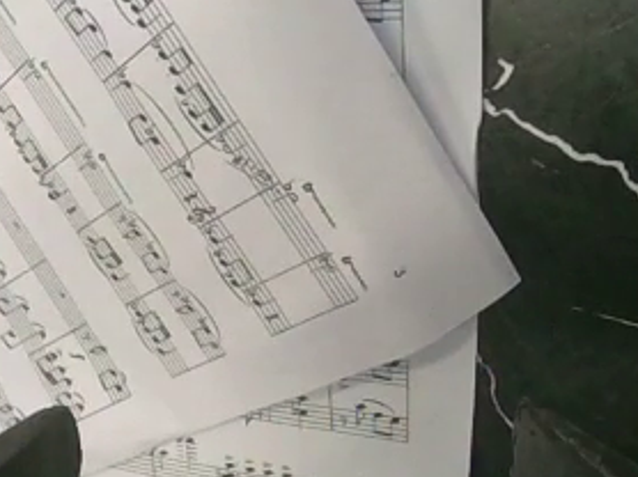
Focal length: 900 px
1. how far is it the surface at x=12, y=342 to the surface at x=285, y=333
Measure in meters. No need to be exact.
0.09 m.
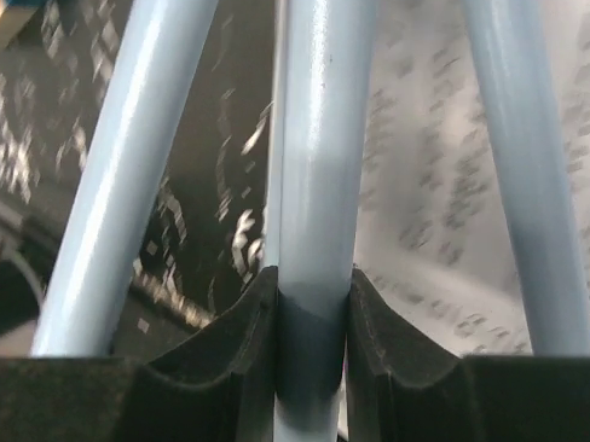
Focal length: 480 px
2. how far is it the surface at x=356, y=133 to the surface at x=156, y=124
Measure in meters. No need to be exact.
0.04 m.
